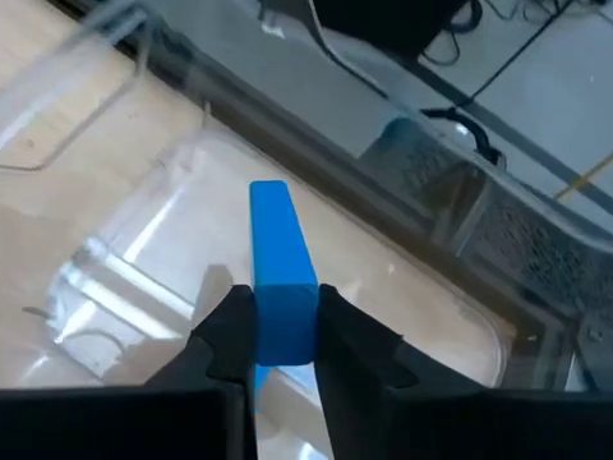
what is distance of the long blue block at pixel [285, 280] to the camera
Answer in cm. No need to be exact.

9

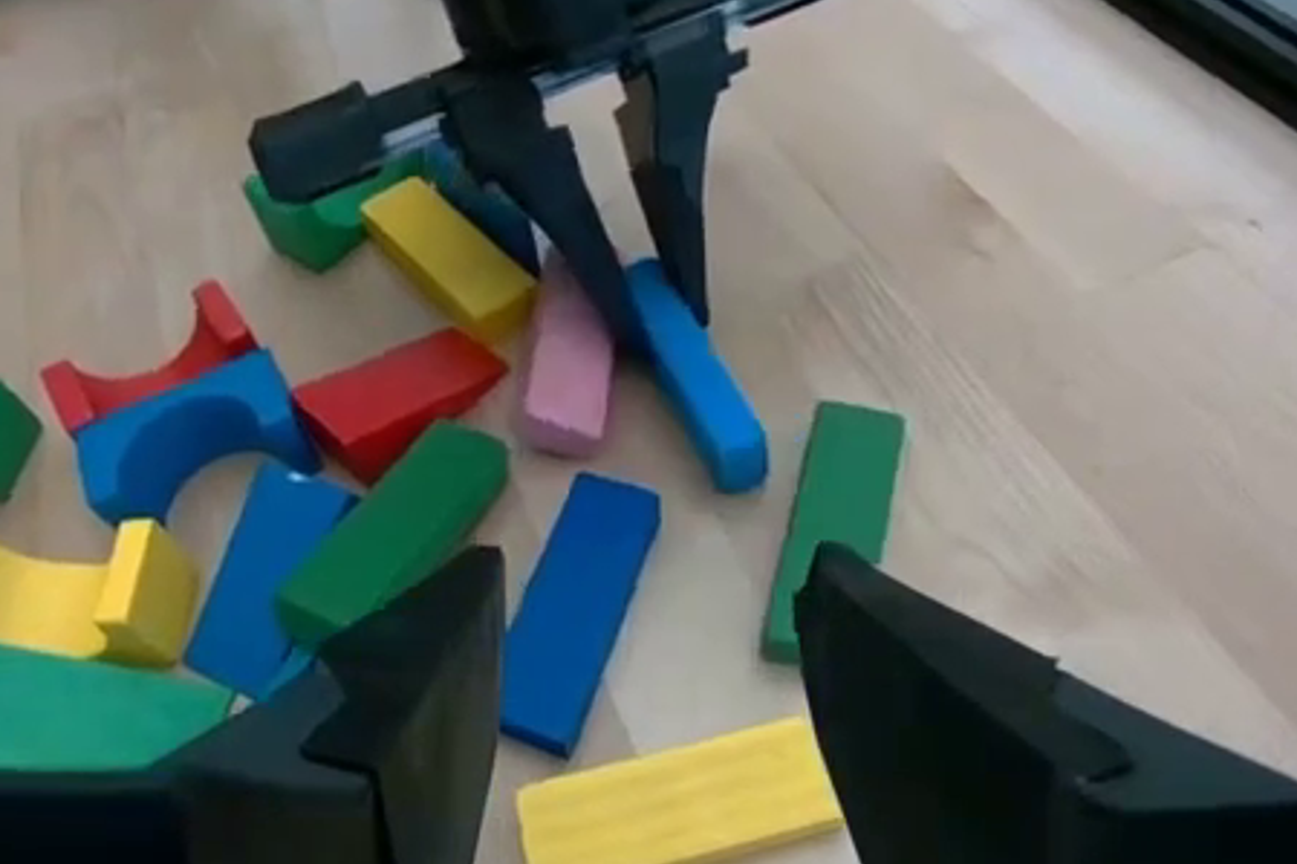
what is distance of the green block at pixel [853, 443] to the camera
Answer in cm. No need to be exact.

26

